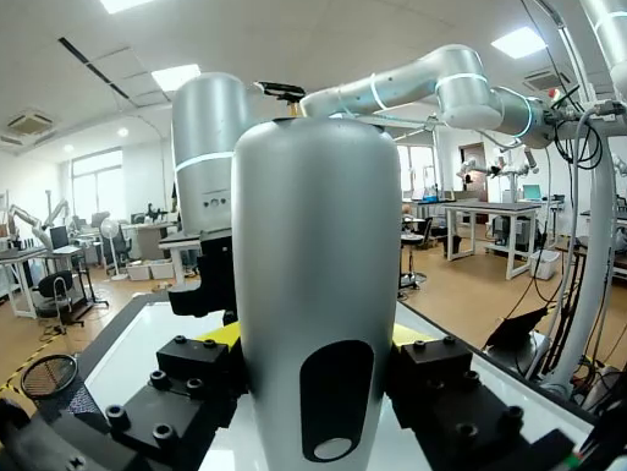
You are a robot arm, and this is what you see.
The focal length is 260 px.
Length of the straight line joining the surface at (430,104) and the surface at (252,82)? No need to be exact. Answer: In the real scene, the surface at (430,104) and the surface at (252,82) are separated by 3.3 meters, point to point.
What is the depth value of the surface at (209,65)? No need to be exact. Answer: Along the camera's viewing axis, the surface at (209,65) is 2.4 meters out.
How big is the depth gap between the surface at (252,82) and the surface at (452,278)? No need to be exact. Answer: The offset in depth of the surface at (252,82) relative to the surface at (452,278) is 0.6 meters.
How far does the surface at (275,55) lie from the point of view of this shot? No need to be exact. Answer: The estimated depth of the surface at (275,55) from the camera is 2.4 meters.
